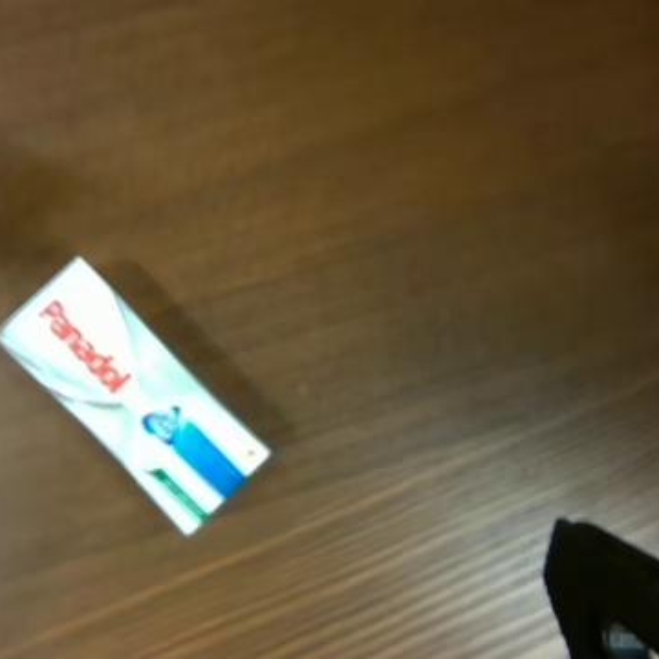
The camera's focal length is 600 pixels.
**what's the side-to-side gap from the fingers to the white printed packet at (75, 335)
Use mm. Return JSON. Use signs: + is right.**
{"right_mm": -87}

**Robot self-check: advance 200 millimetres in gripper direction; still short of the white printed packet at (75, 335)? Return JSON.**
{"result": false}

